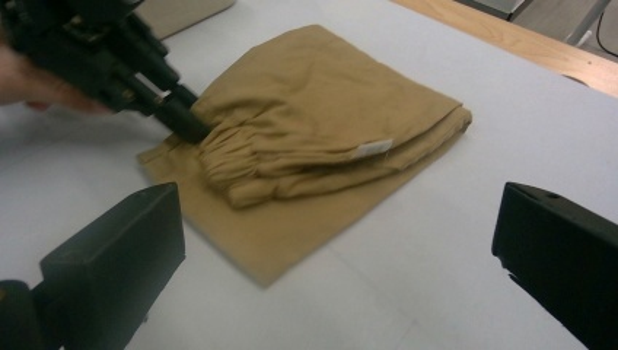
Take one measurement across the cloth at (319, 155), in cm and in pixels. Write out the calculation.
Actual size ≈ 16.2 cm
Opposite edges: (238, 62), (367, 210)
Size in pixels = √((367 − 238)² + (210 − 62)²) = 196 px
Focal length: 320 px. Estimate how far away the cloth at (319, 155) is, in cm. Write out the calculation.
Depth = focal length × actual size / size in pixels = 320 × 16.2 / 196 = 26.4 cm
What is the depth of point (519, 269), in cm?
8.3
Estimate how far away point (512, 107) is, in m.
0.294
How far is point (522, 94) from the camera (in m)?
0.304
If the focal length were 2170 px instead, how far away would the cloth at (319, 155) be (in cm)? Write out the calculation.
Depth = focal length × actual size / size in pixels = 2170 × 16.2 / 196 = 179.4 cm
